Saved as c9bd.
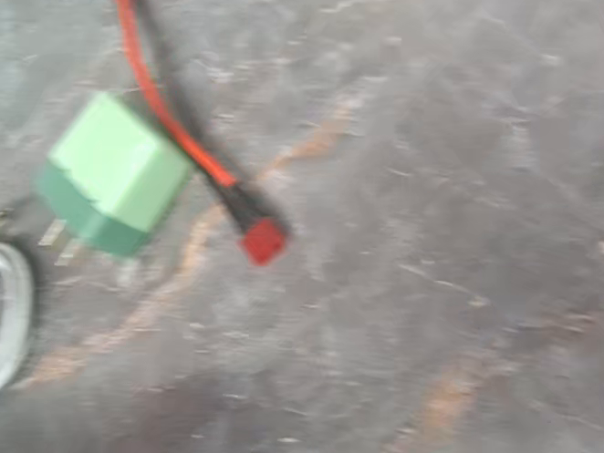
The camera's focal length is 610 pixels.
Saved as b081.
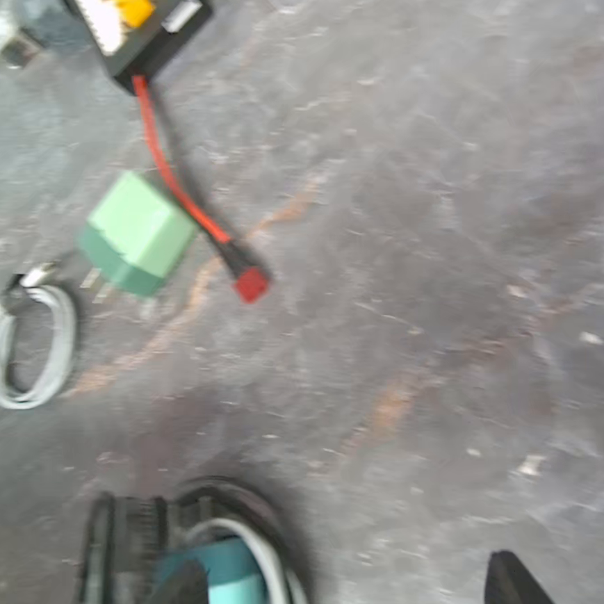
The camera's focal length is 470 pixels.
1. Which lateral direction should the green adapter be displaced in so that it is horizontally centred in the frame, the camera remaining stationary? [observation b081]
Right
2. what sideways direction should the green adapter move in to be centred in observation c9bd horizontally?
Right
